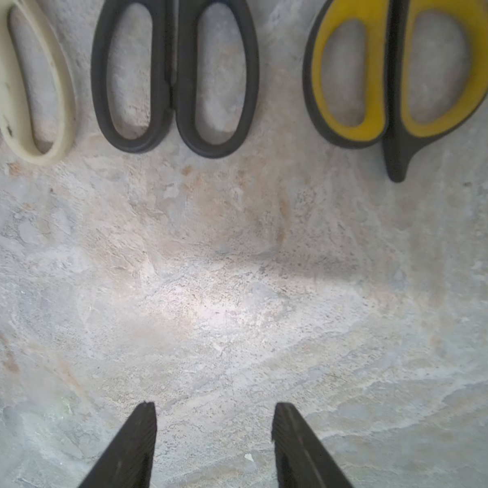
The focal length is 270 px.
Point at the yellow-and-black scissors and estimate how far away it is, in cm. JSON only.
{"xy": [386, 17], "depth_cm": 9.8}
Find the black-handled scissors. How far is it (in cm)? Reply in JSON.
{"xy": [170, 97], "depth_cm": 11.8}
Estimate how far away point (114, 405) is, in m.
0.182
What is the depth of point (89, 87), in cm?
13.0
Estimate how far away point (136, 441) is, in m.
0.073
